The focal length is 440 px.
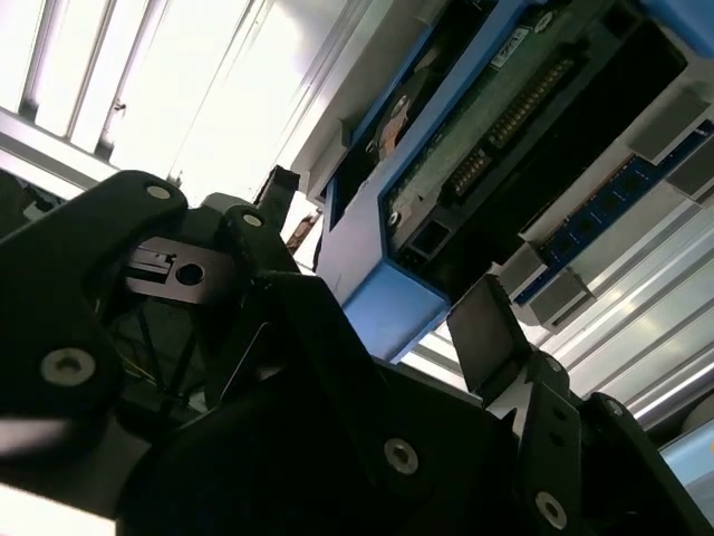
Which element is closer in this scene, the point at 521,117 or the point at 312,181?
the point at 521,117

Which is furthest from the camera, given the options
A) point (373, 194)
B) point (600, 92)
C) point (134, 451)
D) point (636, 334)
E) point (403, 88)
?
point (636, 334)

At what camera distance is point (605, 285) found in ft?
1.013

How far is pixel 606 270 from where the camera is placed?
30.2 centimetres

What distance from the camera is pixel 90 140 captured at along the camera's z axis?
0.244 metres

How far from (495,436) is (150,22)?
23.6 centimetres

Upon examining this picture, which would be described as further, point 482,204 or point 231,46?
point 231,46

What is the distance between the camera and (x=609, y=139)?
0.092 meters

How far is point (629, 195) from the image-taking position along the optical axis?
237 mm

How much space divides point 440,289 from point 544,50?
0.187ft

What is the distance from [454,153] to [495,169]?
0.014m

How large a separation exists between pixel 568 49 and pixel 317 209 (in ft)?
0.652

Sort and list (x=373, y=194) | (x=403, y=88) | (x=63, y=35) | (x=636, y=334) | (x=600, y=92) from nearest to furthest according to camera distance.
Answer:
(x=600, y=92) → (x=373, y=194) → (x=403, y=88) → (x=63, y=35) → (x=636, y=334)

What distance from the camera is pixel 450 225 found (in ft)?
0.336

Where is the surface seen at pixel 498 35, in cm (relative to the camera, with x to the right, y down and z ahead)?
(3.7, -6.0, 11.4)

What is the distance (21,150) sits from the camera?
244 millimetres

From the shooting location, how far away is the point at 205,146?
249 millimetres

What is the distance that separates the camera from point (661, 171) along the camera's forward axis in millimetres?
227

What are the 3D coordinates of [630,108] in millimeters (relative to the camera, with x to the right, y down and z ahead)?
(56, -31, 88)

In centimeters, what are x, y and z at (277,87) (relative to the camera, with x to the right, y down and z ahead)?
(-4.1, -9.3, 23.2)

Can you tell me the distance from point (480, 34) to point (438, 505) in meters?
0.122

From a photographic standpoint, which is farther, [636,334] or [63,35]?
[636,334]

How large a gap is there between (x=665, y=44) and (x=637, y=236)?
0.232 m
